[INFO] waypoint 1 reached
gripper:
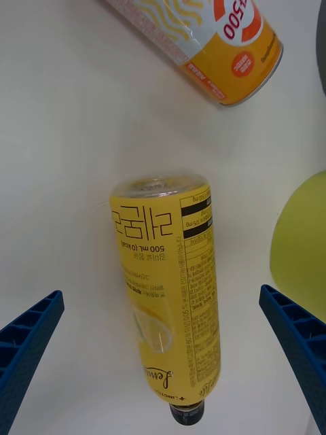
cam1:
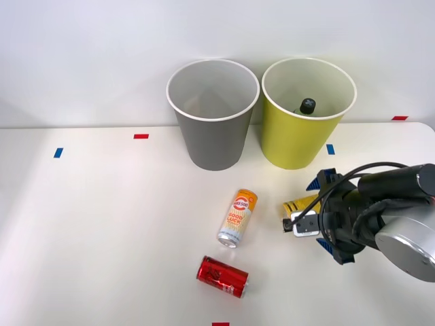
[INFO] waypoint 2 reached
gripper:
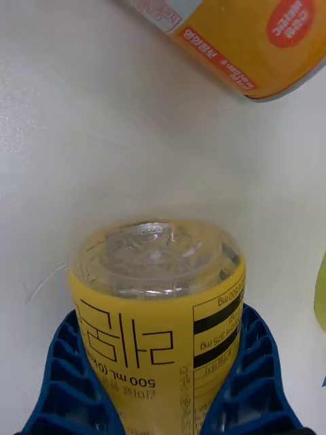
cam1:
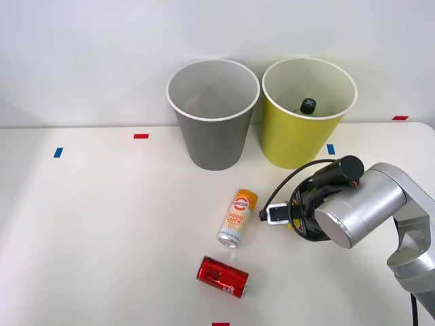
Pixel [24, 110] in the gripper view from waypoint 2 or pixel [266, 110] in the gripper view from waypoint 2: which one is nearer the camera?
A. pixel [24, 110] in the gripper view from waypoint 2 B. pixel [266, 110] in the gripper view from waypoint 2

A

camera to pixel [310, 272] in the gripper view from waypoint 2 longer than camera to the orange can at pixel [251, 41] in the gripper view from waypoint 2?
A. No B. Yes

B

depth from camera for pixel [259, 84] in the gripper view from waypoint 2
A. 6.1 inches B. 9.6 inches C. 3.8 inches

C

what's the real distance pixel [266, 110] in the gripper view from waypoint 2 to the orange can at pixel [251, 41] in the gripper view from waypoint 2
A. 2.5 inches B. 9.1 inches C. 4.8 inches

A

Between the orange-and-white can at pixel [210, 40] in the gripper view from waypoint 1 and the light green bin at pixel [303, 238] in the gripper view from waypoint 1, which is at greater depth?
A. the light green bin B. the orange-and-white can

A

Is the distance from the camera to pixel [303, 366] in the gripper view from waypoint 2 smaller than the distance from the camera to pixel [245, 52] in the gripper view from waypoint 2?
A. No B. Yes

A

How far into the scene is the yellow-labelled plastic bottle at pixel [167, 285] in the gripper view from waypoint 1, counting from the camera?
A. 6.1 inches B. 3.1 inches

A

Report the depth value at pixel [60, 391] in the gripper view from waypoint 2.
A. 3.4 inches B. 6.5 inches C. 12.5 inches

A

